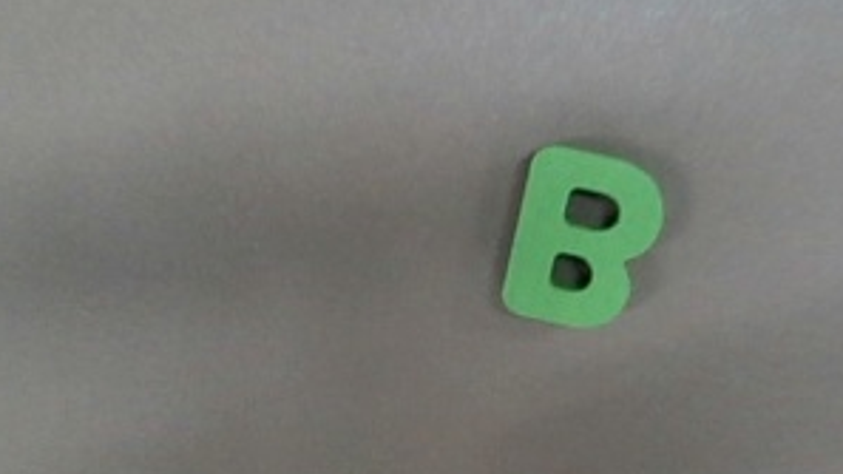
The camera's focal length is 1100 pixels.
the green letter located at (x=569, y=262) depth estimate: 19.9 cm
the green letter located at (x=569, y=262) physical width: 2.2 cm
